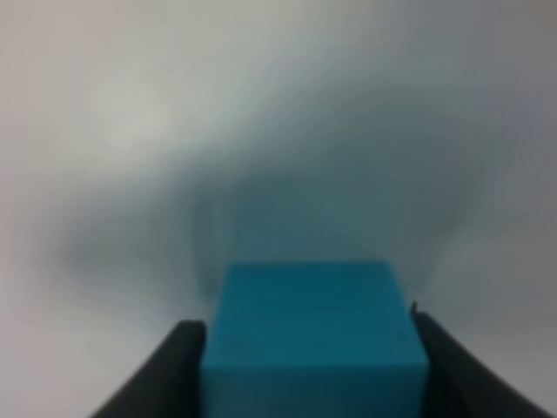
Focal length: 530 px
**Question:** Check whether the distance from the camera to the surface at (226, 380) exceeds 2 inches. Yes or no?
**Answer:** yes

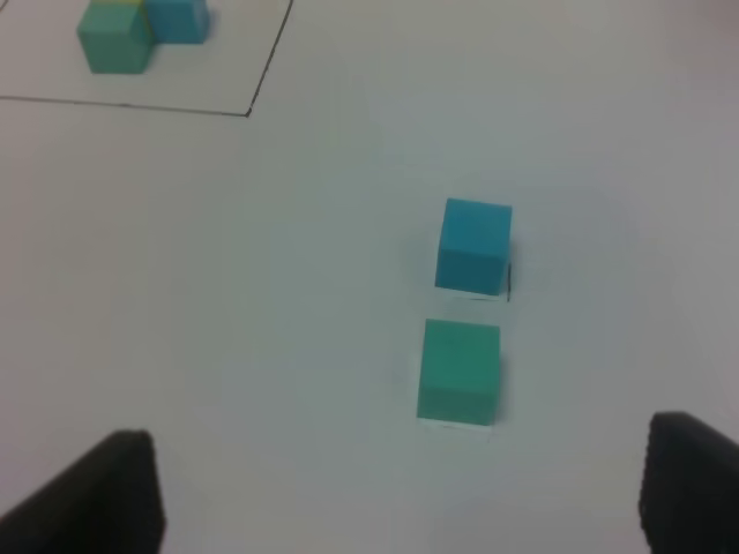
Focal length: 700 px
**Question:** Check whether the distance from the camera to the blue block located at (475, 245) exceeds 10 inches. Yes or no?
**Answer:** yes

